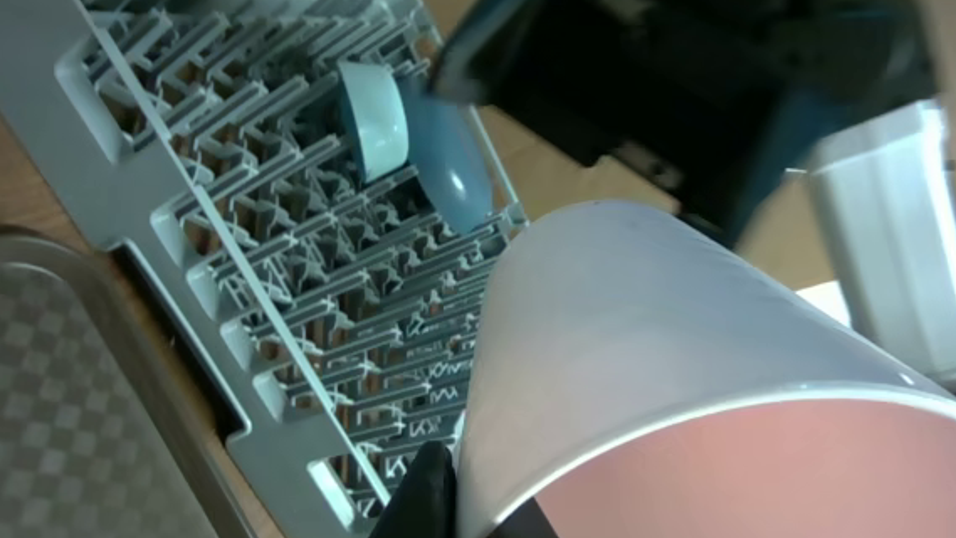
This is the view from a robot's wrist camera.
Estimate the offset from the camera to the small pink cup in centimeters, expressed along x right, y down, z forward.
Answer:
(2.4, 0.9, 6.1)
